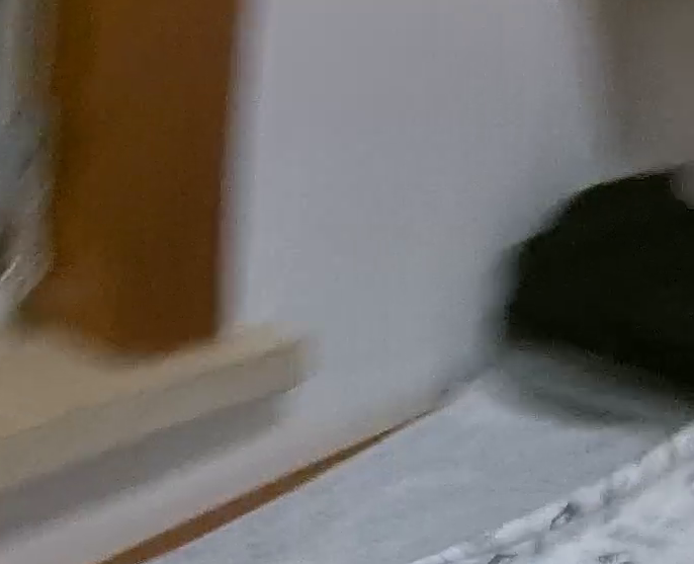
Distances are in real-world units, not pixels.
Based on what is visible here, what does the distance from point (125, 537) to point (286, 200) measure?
0.211 meters

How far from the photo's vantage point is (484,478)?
49.6 centimetres

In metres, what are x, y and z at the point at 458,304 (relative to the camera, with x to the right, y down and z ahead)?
(0.092, 0.018, 0.614)

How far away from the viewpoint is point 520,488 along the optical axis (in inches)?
19.20

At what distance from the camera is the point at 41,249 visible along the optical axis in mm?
366

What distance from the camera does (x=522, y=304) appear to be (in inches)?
25.83

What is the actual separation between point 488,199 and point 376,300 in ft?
0.506

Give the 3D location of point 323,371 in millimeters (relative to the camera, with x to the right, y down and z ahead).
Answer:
(-16, 59, 495)

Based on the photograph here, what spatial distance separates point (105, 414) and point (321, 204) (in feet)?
0.641

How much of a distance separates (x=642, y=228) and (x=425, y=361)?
229 mm

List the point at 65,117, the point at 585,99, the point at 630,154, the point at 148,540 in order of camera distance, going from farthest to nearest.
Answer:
the point at 630,154
the point at 585,99
the point at 148,540
the point at 65,117

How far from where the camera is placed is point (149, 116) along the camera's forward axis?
1.114 feet

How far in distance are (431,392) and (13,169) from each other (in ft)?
1.255

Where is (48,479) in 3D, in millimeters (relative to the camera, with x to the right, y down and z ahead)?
(-150, 93, 344)

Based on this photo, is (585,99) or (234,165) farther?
(585,99)

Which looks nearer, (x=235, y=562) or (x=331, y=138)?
(x=235, y=562)

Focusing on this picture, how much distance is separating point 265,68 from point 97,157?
10.6cm

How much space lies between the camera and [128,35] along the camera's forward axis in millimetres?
323

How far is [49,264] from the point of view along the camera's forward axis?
37.1cm

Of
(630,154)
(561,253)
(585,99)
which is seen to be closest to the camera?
(561,253)

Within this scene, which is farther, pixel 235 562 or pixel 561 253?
pixel 561 253

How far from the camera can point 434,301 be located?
0.584 meters

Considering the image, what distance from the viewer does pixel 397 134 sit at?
1.642ft
